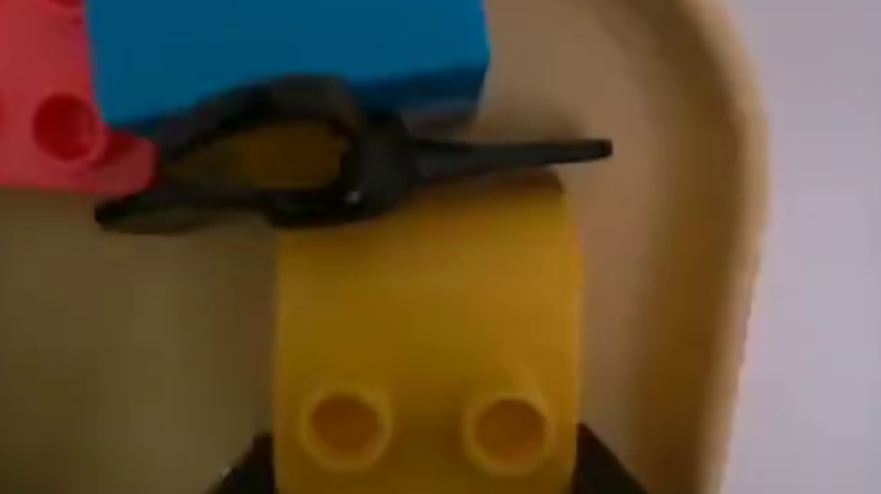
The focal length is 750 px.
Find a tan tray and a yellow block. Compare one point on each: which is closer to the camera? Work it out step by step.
Tan tray: pixel (97, 363), depth ~ 9.9 cm
Yellow block: pixel (429, 360), depth ~ 7.5 cm
Compare the depths: 7.5 < 9.9
Closer to the camera: yellow block
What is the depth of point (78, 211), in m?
0.096
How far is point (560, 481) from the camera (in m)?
0.075
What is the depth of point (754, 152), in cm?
8.4
